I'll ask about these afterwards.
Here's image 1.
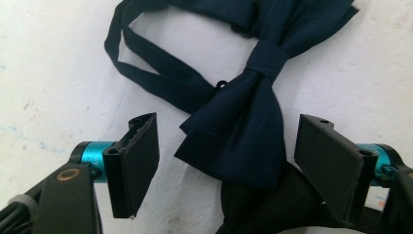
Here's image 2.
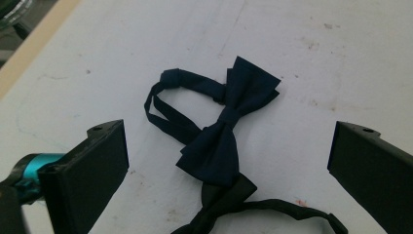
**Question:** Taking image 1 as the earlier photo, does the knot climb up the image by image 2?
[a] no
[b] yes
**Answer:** [a] no

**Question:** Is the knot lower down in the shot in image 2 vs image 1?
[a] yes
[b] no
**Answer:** [a] yes

